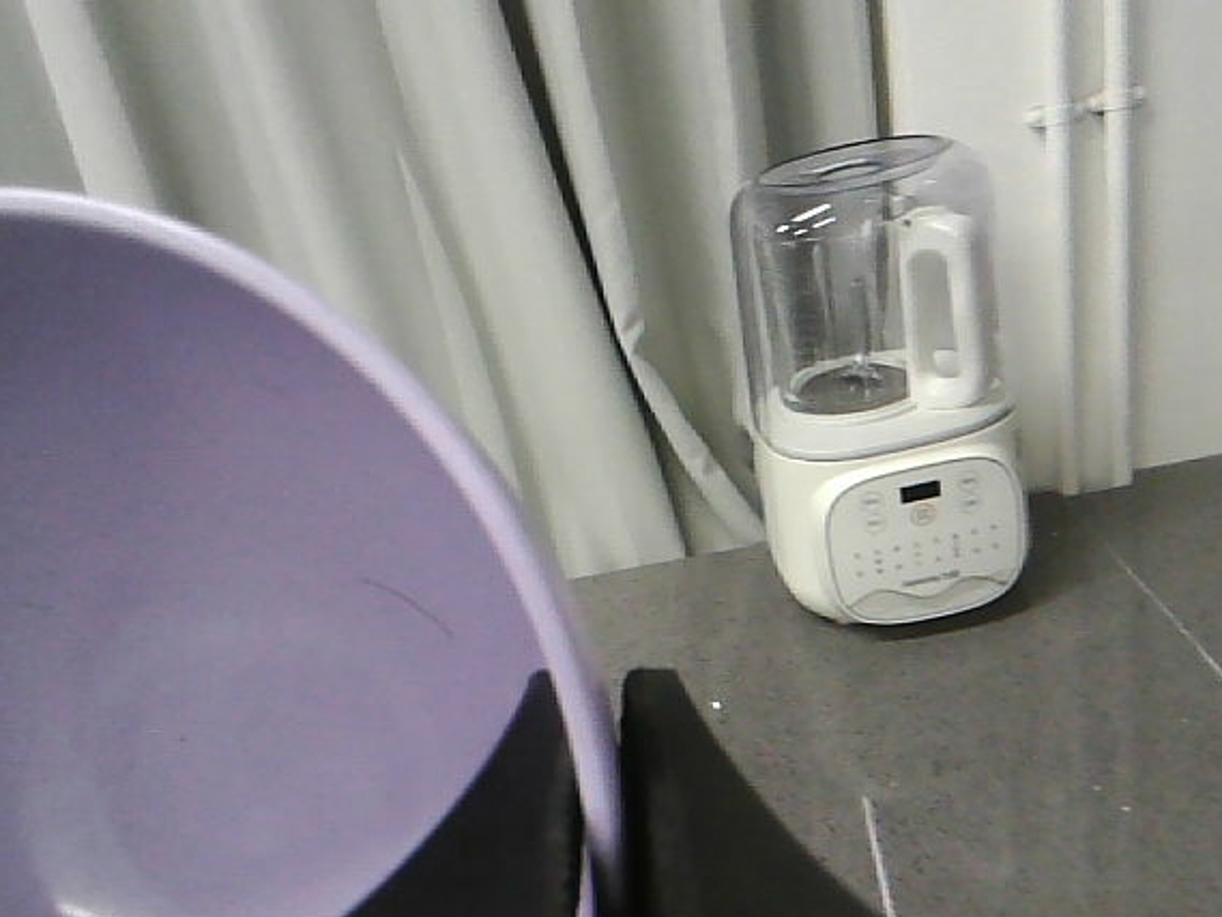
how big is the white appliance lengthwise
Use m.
0.385

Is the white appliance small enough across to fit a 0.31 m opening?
Yep

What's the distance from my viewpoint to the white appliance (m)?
0.822

